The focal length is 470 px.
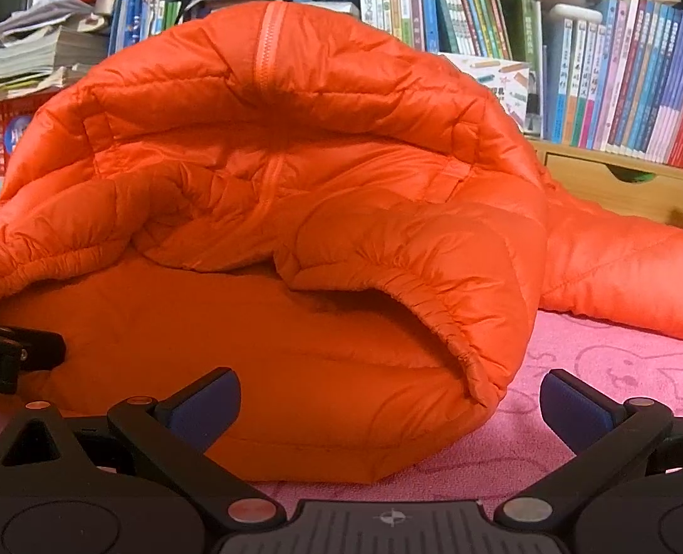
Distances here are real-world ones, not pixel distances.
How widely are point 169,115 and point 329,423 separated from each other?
0.24 m

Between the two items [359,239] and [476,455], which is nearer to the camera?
[476,455]

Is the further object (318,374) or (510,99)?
(510,99)

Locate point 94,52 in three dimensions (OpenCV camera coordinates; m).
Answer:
(-0.372, -0.321, 0.567)

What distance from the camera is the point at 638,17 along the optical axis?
0.45m

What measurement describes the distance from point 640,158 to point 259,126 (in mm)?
490

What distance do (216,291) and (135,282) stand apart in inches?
2.06

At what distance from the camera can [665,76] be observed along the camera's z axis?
0.47 metres

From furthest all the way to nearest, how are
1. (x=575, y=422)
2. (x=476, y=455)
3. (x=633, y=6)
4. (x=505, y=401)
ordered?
1. (x=633, y=6)
2. (x=505, y=401)
3. (x=476, y=455)
4. (x=575, y=422)

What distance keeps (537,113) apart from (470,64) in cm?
10.6

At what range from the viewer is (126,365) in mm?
189

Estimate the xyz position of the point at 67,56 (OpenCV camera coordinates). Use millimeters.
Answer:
(-394, -301, 525)

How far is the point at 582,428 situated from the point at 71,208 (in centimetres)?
27.9

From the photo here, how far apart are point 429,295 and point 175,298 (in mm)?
142

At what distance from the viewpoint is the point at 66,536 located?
4.8cm

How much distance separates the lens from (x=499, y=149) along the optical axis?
0.955 feet

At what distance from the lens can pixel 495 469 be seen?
16.4 centimetres

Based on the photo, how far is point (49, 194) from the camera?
0.27 m

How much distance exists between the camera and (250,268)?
0.29 metres

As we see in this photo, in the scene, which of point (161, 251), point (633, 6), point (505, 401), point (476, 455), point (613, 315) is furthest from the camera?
point (633, 6)

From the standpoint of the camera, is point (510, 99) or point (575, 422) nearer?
point (575, 422)

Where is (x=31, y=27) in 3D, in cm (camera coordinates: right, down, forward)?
(-47.9, -36.2, 51.7)

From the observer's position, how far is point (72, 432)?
0.261 ft
